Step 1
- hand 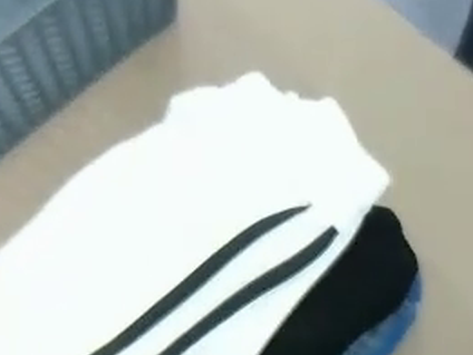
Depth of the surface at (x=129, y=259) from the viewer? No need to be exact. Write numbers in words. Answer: three hundred sixty-eight millimetres
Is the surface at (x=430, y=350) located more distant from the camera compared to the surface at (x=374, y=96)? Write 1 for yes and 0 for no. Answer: 0
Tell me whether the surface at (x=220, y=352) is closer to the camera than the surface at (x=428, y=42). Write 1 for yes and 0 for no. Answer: 1
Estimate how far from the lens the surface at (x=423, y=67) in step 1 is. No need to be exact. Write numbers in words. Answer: five hundred twenty-seven millimetres
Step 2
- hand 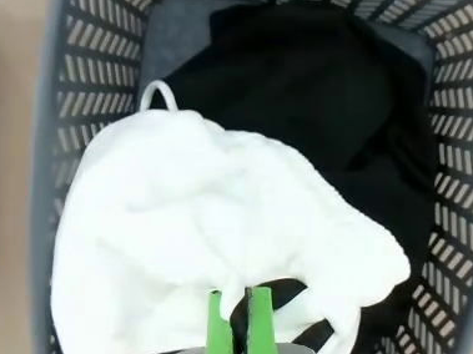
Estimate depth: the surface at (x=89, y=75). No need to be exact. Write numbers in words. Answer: two hundred thirty millimetres
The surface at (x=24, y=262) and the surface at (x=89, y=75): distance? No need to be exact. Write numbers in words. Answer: one hundred ninety-three millimetres
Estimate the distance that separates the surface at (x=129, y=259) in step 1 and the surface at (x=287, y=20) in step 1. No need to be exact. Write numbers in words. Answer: two hundred seventy-three millimetres
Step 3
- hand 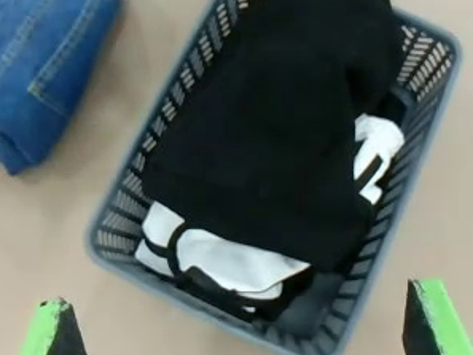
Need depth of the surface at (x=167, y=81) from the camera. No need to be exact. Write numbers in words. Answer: four hundred seventy-six millimetres
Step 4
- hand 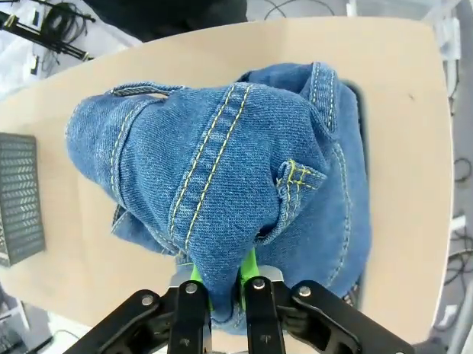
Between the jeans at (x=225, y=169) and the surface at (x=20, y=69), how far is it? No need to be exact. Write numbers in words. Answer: two thousand three hundred sixty millimetres
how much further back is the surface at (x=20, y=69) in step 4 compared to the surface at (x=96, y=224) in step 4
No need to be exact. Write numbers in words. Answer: one thousand forty millimetres
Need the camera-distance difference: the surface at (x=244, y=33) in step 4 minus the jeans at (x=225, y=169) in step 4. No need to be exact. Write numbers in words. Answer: three hundred nineteen millimetres
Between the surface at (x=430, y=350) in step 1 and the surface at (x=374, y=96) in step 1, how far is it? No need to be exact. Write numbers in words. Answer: two hundred five millimetres
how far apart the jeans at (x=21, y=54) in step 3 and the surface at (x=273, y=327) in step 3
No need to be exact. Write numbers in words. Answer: three hundred sixty-two millimetres
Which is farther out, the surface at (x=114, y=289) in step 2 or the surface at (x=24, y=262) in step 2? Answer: the surface at (x=24, y=262) in step 2
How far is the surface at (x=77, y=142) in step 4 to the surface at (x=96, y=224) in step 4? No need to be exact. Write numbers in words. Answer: four hundred sixty-seven millimetres
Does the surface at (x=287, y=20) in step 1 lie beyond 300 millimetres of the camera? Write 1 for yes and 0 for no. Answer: 1
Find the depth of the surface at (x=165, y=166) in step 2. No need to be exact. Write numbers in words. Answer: one hundred seventy-seven millimetres
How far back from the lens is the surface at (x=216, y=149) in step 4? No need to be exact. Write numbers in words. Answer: ninety-five millimetres
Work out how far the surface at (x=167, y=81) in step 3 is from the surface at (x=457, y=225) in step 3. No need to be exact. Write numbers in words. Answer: three hundred twenty-one millimetres
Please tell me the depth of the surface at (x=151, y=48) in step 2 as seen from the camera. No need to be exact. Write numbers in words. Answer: three hundred three millimetres
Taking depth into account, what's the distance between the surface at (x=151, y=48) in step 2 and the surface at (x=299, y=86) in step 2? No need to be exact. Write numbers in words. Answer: one hundred twenty-four millimetres
